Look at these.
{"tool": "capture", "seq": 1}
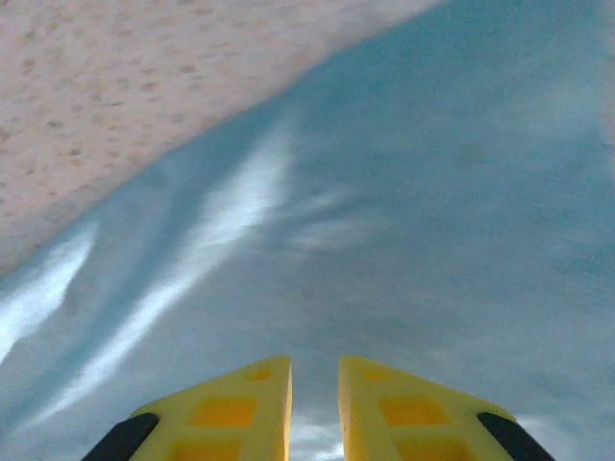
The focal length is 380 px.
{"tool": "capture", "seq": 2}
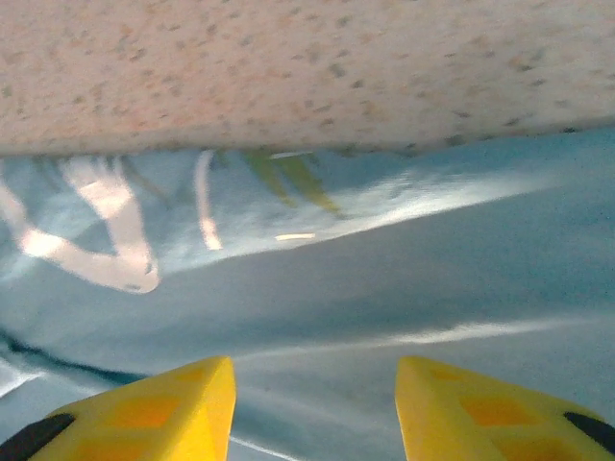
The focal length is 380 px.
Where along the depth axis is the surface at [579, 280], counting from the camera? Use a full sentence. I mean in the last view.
From where the picture was taken, the surface at [579, 280] is about 10.3 cm away.
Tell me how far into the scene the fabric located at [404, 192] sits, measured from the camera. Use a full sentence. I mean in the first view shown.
Relative to the camera, the fabric located at [404, 192] sits at a depth of 11.5 cm.
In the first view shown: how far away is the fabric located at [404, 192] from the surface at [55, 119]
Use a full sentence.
The real-world distance between the surface at [55, 119] and the fabric located at [404, 192] is approximately 11.8 cm.
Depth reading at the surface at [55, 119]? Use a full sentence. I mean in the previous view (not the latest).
Looking through the camera, the surface at [55, 119] is about 12.5 cm away.
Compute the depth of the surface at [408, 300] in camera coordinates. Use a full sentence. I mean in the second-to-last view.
The estimated depth of the surface at [408, 300] from the camera is 12.9 cm.
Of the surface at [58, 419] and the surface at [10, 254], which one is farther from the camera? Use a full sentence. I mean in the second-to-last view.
Between the surface at [10, 254] and the surface at [58, 419], the one lying at greater depth is the surface at [58, 419].
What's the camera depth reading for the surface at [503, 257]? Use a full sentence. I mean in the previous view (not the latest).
The distance between the lens and the surface at [503, 257] is 11.8 cm.
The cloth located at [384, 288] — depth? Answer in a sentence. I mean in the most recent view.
The camera's distance to the cloth located at [384, 288] comes out to 12.7 cm.
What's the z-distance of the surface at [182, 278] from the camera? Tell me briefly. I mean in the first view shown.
The camera depth at the surface at [182, 278] is 14.1 cm.
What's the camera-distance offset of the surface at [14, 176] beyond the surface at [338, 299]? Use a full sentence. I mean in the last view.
Measured from the camera, the surface at [14, 176] sits behind the surface at [338, 299] by 2.9 cm.
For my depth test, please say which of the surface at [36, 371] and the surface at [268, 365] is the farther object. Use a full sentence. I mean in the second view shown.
Of the surface at [36, 371] and the surface at [268, 365], the more remote from the camera is the surface at [36, 371].
